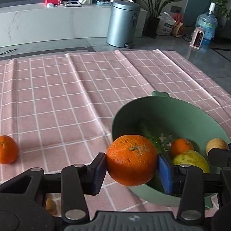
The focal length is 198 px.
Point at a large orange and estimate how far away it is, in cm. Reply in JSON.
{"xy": [131, 159], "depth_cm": 13.5}
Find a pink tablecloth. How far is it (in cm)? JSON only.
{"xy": [40, 98], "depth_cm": 39.9}
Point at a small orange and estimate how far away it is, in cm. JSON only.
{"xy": [5, 150], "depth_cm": 24.7}
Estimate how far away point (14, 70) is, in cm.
45.0
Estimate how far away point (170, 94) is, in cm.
51.7
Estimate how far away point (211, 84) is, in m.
0.625
